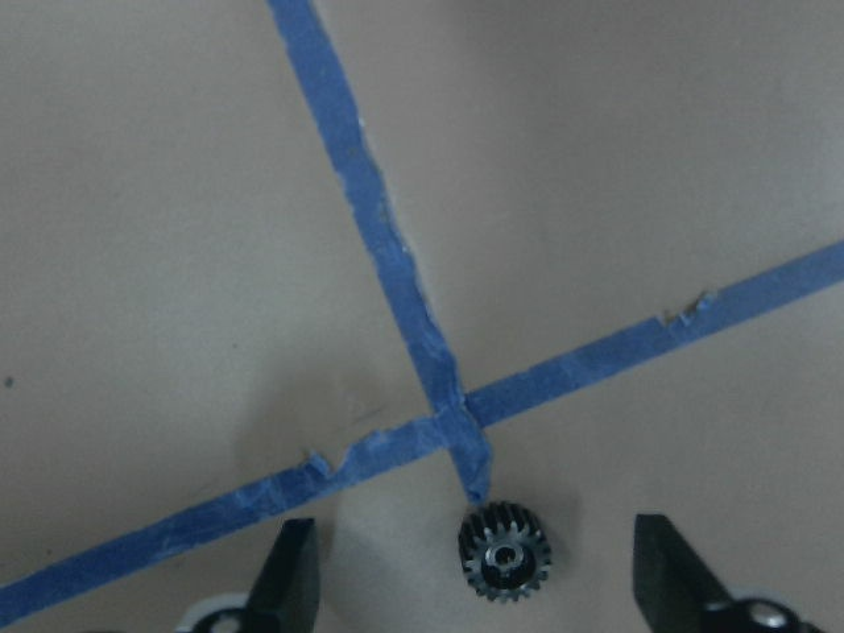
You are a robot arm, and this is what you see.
Q1. What is the distance that the fingertips are from the gear?
A1. About 0.5 inches.

